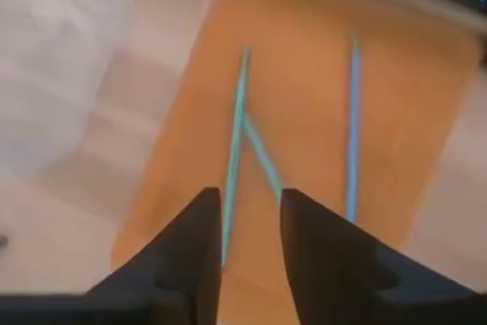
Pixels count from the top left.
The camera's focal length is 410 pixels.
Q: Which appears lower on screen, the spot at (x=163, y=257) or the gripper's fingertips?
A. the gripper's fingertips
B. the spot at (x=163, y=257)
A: B
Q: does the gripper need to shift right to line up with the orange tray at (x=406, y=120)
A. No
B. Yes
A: B
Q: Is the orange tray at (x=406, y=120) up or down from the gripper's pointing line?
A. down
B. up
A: A
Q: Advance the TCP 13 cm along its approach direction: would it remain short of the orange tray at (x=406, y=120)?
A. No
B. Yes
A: B
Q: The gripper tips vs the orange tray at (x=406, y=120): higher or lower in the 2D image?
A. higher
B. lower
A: B
